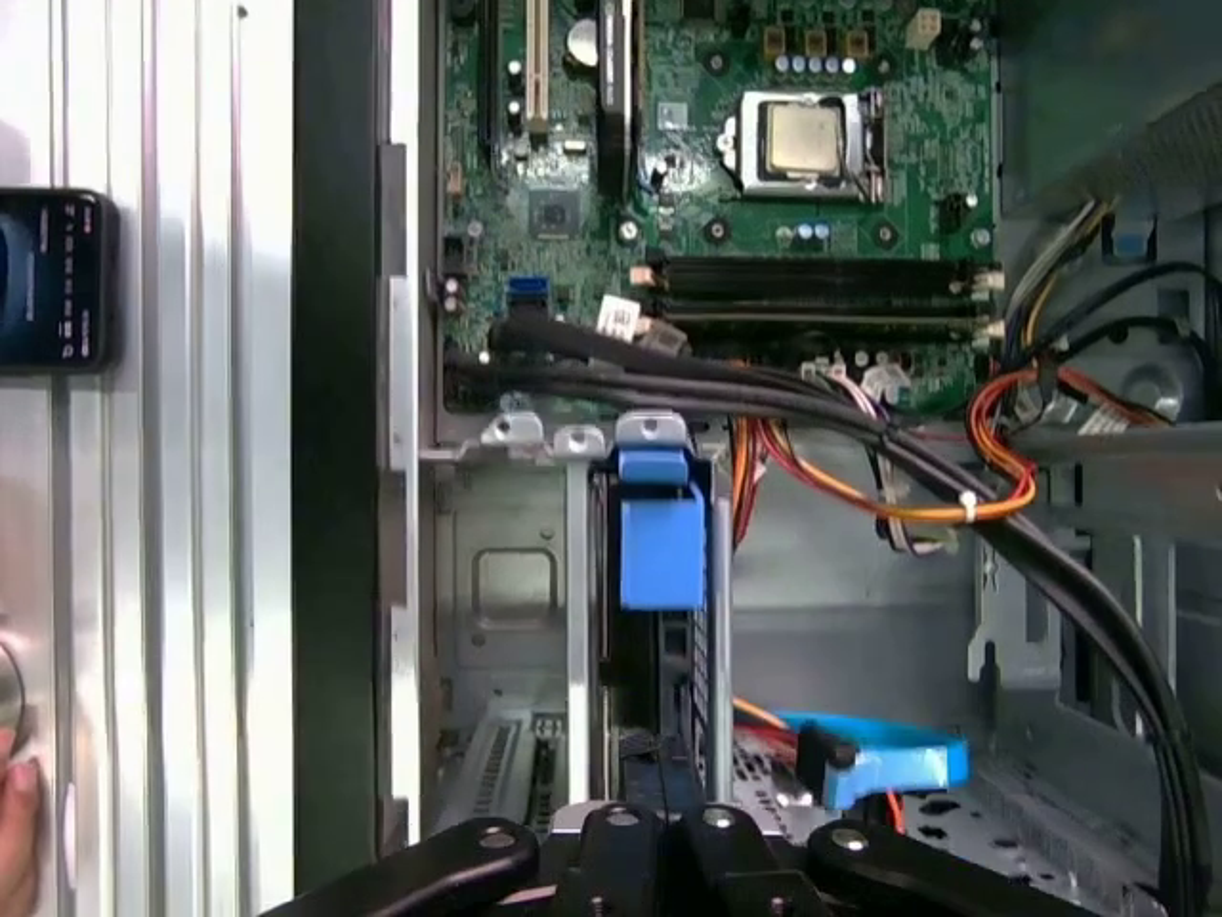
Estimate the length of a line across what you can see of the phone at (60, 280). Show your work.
Physical size ≈ 7.7 cm
Edge pixels: (60, 190), (60, 369)
Size in pixels = 369 − 190 = 179 px
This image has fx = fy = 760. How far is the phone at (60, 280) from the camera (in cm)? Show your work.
Depth = focal length × physical size / size in pixels = 760 × 7.7 / 179 = 32.7 cm
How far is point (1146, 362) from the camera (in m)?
0.347
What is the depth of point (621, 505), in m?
0.186
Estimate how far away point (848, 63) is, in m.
0.325
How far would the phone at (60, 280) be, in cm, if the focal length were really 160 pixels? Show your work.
Depth = focal length × physical size / size in pixels = 160 × 7.7 / 179 = 6.9 cm
